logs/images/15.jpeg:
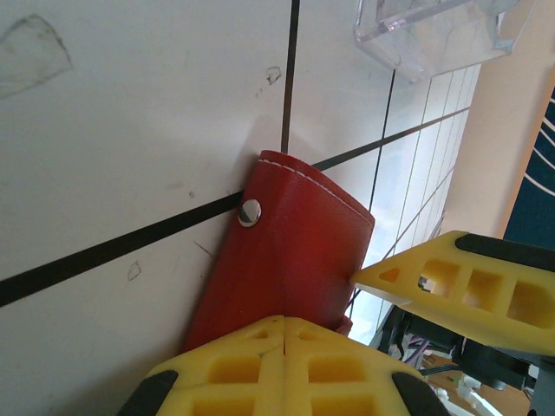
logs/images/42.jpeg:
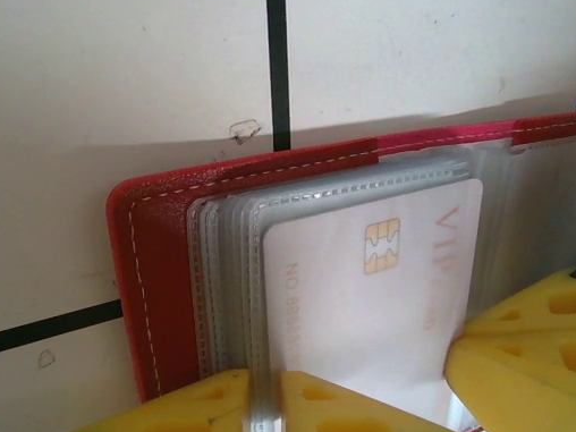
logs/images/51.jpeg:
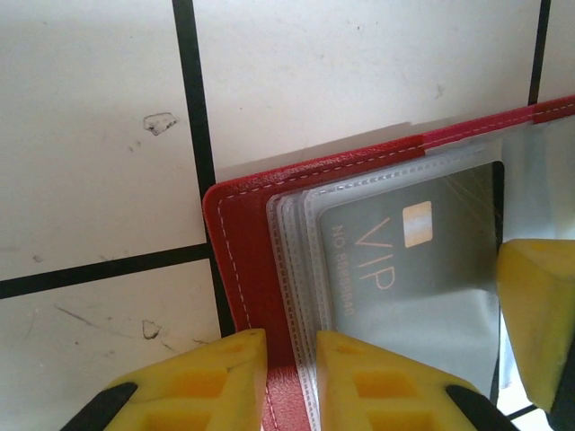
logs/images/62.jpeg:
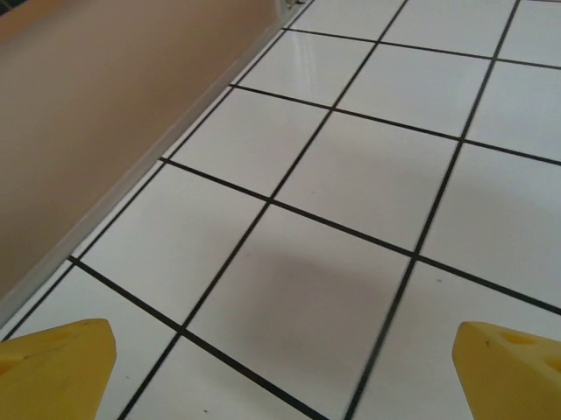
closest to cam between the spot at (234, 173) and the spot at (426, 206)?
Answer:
The spot at (426, 206) sits closer.
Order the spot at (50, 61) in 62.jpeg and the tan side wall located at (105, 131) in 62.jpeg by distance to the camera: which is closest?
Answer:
The spot at (50, 61) in 62.jpeg is closer to the camera.
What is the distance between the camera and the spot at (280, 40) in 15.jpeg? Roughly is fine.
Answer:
It's 8cm away.
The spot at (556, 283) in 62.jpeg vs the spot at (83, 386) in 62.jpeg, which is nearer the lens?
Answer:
The spot at (83, 386) in 62.jpeg, by the look of it.
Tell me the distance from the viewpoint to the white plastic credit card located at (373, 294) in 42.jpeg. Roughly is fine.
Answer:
It's roughly 10cm from the lens.
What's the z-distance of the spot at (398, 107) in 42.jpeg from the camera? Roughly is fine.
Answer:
Looks like 10cm.
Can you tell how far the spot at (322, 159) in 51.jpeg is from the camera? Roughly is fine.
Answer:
Roughly 9cm from the viewpoint.
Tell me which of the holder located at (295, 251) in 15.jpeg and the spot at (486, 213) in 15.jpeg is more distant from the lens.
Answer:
The spot at (486, 213) in 15.jpeg.
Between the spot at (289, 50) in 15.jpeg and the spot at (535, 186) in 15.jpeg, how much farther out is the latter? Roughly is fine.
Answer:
Around 52cm, I think.
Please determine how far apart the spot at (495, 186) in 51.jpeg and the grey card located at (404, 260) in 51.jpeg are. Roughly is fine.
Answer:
Around 3cm, point to point.
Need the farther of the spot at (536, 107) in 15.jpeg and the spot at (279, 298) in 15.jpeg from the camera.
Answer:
It's the spot at (536, 107) in 15.jpeg.
